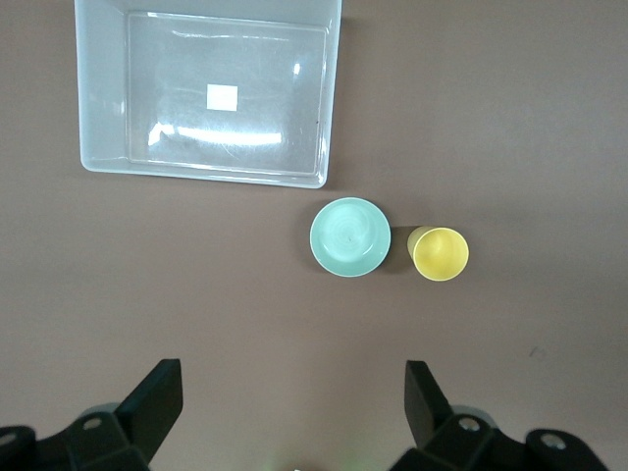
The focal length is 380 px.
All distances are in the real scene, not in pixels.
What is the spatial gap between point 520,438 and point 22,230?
2.993 ft

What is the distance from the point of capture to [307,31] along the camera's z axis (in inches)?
21.52

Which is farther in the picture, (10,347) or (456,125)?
(10,347)

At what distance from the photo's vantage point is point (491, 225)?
600 mm

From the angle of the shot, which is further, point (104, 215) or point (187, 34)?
point (104, 215)

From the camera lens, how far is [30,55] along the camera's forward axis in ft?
1.812

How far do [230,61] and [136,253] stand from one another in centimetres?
33.1

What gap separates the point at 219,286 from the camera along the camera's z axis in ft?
2.030

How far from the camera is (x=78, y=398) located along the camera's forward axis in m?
0.657

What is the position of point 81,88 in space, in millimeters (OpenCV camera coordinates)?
(-293, -188, 469)

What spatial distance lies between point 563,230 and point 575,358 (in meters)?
0.227

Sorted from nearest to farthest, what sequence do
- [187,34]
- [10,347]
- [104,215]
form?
[187,34], [104,215], [10,347]

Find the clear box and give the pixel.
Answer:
[211, 94]

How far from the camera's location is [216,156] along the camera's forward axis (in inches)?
22.88

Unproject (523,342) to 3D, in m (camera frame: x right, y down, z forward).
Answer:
(0.348, 0.174, 0.637)

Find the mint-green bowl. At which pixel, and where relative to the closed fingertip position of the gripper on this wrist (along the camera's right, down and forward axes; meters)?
(350, 237), offset (0.064, -0.065, 0.440)

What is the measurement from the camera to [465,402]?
658mm

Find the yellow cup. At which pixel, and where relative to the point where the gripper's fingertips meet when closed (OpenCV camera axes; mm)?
[440,253], offset (197, -41, 412)

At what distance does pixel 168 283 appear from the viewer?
2.027 ft

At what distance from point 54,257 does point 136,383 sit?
25.0cm
